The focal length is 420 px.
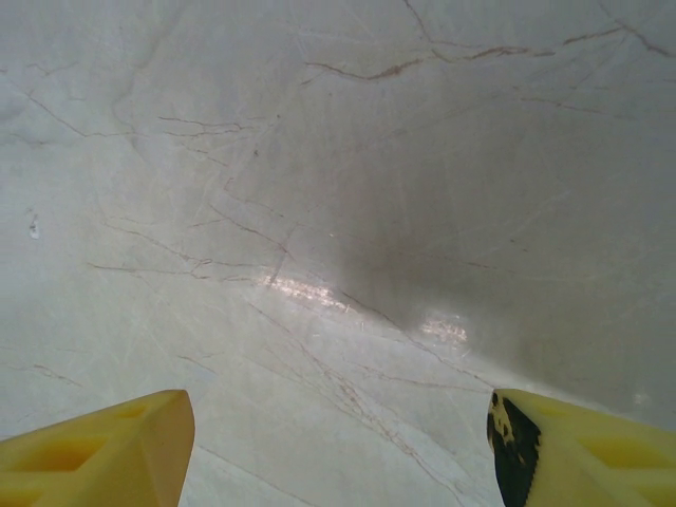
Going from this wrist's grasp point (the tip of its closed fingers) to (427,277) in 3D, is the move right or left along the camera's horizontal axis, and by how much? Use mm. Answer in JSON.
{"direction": "right", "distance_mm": 23}

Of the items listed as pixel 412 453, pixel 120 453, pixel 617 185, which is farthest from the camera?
pixel 412 453

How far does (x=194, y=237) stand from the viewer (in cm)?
13.7

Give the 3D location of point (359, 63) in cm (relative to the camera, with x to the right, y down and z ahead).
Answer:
(0.6, -4.7, 10.1)

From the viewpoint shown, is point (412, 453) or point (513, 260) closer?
point (513, 260)

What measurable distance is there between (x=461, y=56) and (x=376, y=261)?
0.174 feet

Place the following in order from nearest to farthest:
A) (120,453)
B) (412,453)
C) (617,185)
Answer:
(120,453), (617,185), (412,453)

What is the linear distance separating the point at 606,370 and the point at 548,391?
0.01m

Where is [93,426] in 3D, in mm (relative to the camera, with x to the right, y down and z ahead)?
(-43, 31, 73)

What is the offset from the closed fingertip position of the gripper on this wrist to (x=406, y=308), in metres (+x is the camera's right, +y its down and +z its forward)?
(0.018, -0.020, 0.020)

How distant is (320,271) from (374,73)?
5.5cm

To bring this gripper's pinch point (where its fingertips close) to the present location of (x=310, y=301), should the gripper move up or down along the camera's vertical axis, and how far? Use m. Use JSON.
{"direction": "up", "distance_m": 0.021}

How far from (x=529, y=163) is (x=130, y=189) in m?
0.12

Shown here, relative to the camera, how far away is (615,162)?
8.5 cm

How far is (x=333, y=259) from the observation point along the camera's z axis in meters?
0.12

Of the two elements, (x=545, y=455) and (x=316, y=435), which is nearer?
(x=545, y=455)

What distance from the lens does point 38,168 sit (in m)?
0.16

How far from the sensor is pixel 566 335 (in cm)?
9.8

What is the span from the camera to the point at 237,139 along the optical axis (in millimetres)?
121

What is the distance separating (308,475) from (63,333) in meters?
0.12

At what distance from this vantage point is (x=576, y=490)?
61 mm

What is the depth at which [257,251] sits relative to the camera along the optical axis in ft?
0.42

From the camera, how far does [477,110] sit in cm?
9.3

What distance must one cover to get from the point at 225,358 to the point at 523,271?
101 millimetres

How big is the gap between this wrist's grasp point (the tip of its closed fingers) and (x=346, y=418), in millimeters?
41

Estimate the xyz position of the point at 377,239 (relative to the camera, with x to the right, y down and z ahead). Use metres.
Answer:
(0.012, -0.004, 0.111)

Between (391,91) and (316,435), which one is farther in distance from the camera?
(316,435)
